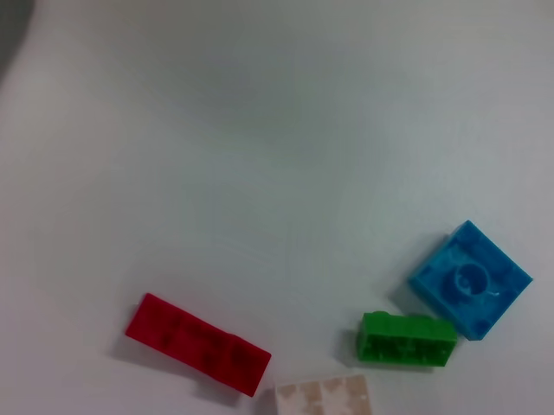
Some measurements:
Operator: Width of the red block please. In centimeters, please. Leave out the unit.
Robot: 1.5
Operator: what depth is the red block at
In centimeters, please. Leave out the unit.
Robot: 18.2
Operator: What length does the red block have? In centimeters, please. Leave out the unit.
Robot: 4.9
